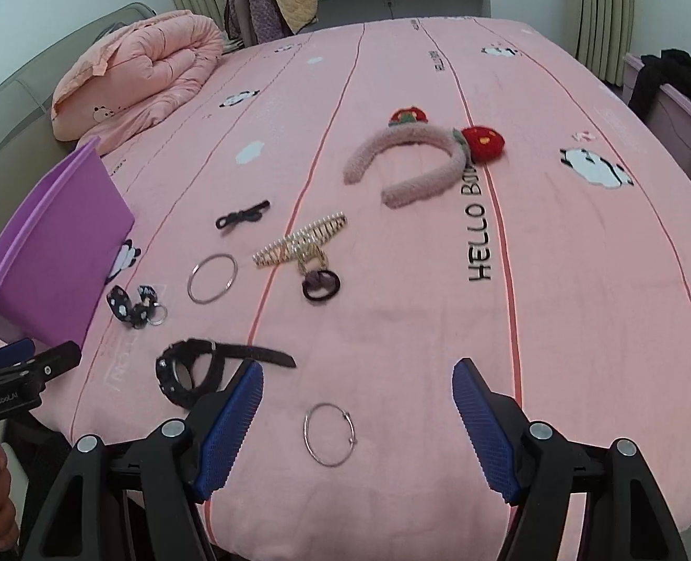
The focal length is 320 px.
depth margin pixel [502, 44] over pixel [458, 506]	537 mm
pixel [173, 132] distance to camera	774 mm
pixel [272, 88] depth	766 mm
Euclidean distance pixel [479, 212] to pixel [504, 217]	30 mm
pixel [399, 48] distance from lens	795 mm
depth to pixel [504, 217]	324 mm
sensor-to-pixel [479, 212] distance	336 mm
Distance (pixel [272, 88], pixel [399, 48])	410 mm
